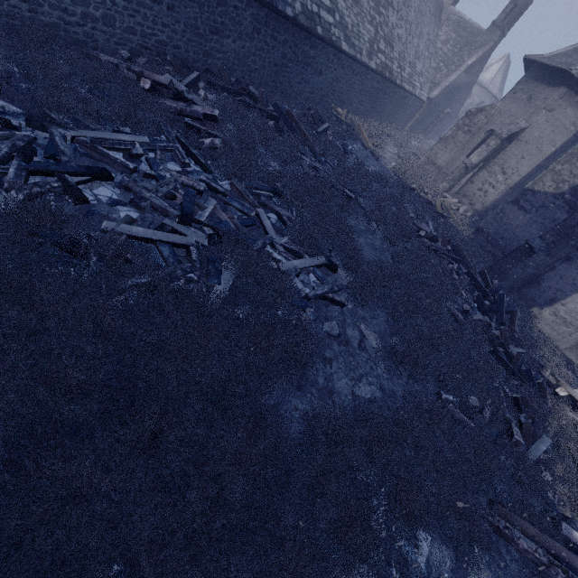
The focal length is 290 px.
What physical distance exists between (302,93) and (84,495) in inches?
626

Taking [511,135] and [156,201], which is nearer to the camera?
[156,201]

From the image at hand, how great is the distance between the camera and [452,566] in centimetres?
392

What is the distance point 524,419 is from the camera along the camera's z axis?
603 centimetres

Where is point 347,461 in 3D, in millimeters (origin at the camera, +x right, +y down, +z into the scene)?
(795, 2349, 3945)

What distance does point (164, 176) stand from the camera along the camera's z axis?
225 inches

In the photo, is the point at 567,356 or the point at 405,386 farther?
the point at 567,356

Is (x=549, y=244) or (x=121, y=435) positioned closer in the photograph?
(x=121, y=435)

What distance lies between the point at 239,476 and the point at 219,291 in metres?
2.54

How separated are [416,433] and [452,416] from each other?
113cm

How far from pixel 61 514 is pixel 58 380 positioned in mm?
1143

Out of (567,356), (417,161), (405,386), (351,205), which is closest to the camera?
(405,386)

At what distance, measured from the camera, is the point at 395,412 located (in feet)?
15.9

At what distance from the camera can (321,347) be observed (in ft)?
16.0

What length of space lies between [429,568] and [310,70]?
53.2 feet

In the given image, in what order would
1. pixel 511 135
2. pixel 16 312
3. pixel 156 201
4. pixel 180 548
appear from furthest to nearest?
pixel 511 135, pixel 156 201, pixel 16 312, pixel 180 548

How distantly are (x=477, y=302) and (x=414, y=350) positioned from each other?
536 cm

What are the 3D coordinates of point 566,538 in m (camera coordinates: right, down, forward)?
(4.59, 4.12, 4.77)

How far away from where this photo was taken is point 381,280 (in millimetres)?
7246

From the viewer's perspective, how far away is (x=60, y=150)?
15.5ft

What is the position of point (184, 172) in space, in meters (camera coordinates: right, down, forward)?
(-2.33, -2.61, 6.45)

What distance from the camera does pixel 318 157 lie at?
10742 mm

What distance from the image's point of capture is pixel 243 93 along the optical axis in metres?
10.0
